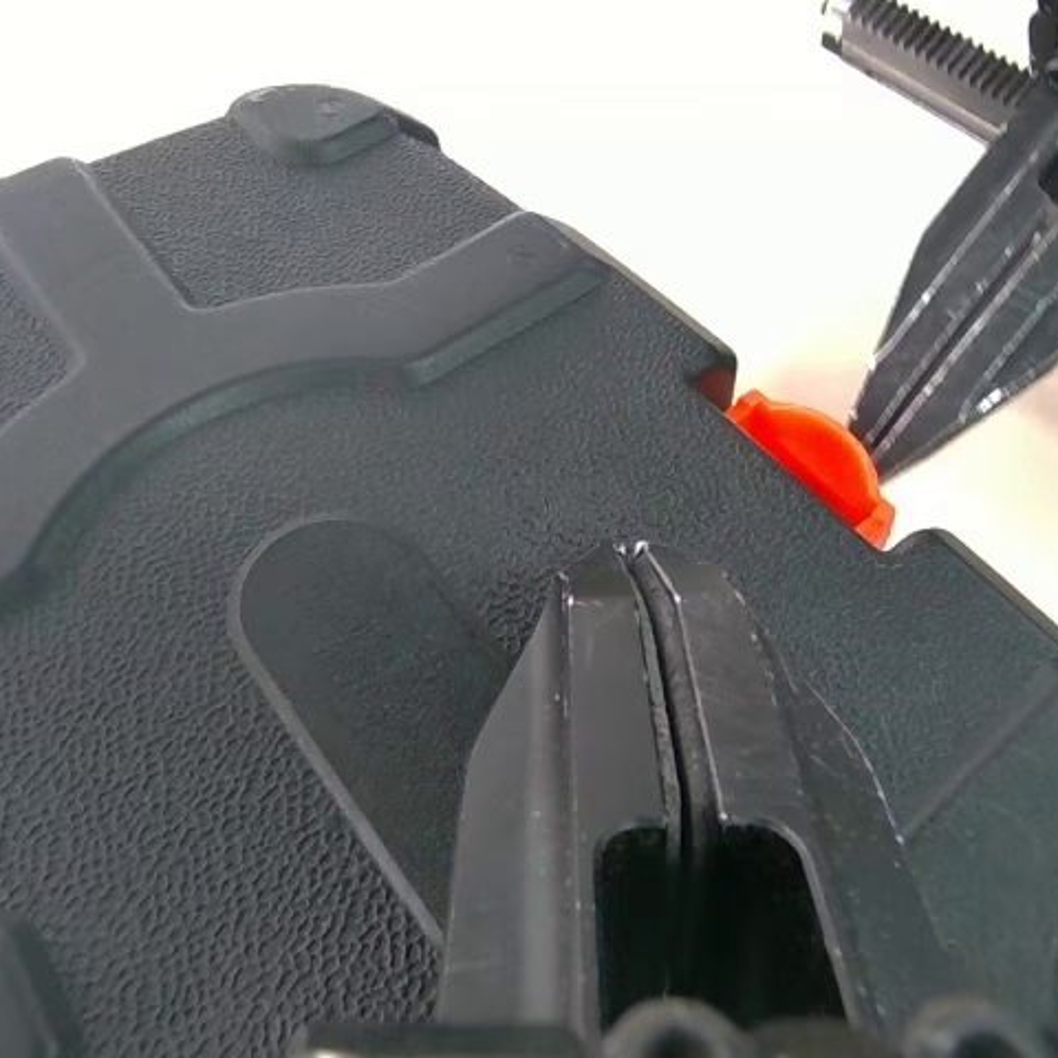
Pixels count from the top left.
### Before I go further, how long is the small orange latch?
2.8 cm

